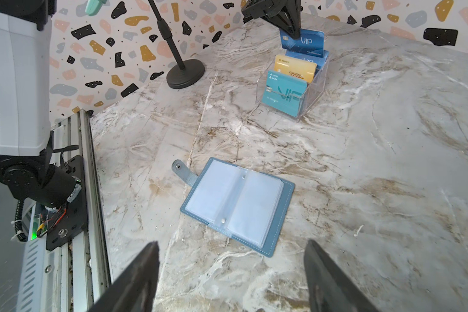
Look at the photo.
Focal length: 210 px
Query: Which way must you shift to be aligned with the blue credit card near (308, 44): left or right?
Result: right
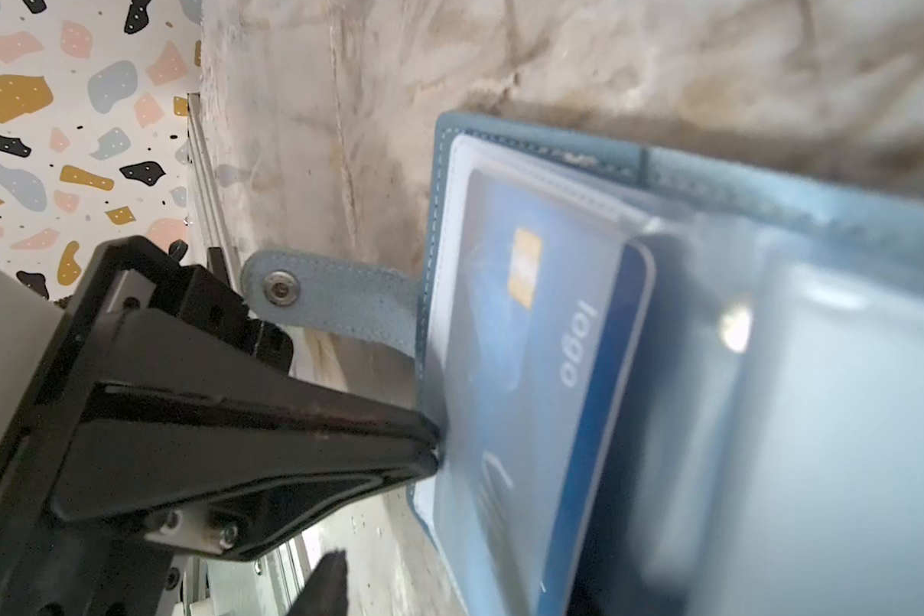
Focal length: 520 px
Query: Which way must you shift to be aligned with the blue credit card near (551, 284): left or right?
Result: right
